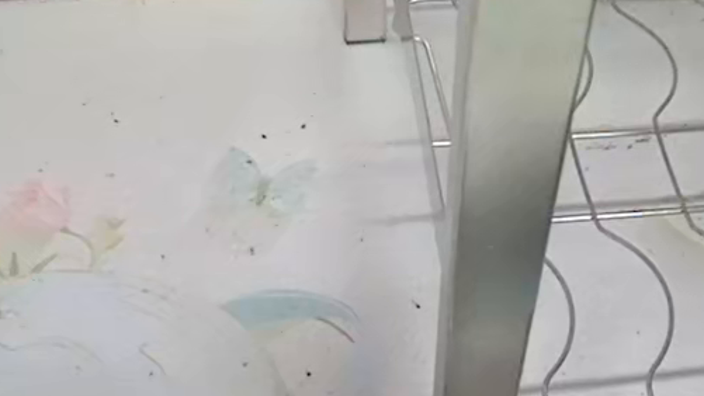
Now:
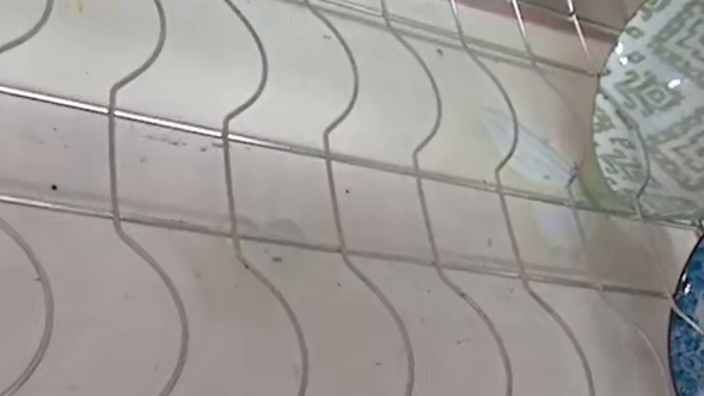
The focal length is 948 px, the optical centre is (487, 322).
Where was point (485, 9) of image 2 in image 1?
out of view
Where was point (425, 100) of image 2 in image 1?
out of view
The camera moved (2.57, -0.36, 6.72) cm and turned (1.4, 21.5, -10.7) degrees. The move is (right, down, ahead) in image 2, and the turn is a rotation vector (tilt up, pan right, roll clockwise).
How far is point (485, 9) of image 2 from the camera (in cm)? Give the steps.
Match in image 1: out of view, so can't triangulate
Estimated depth ≈ 46.1 cm
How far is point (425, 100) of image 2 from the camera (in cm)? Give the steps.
Match in image 1: out of view, so can't triangulate
Estimated depth ≈ 45.6 cm
